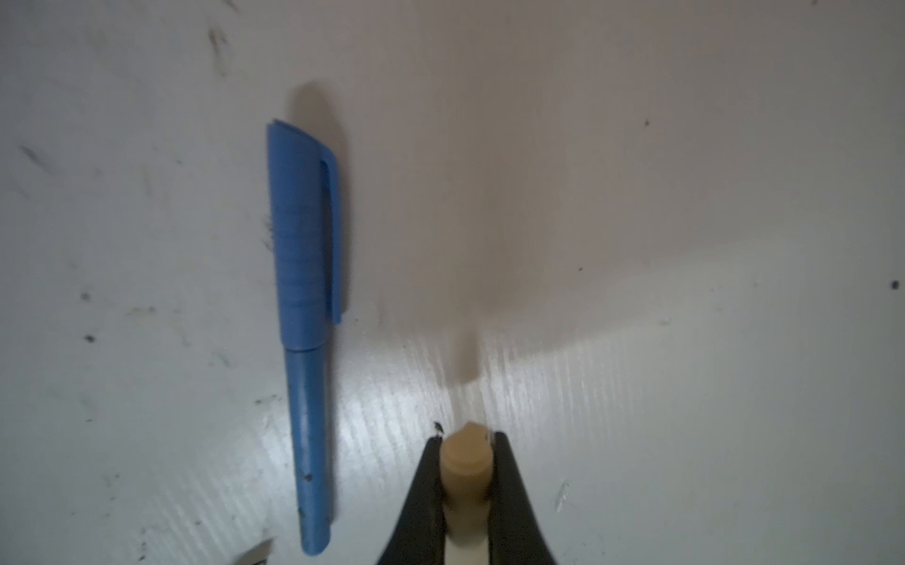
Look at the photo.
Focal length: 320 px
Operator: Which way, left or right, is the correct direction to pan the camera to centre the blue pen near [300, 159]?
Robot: Left
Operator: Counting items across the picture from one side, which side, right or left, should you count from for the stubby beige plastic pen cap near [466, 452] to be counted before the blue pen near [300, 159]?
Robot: Right
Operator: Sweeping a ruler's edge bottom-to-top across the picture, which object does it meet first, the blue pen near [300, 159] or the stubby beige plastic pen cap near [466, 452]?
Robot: The stubby beige plastic pen cap
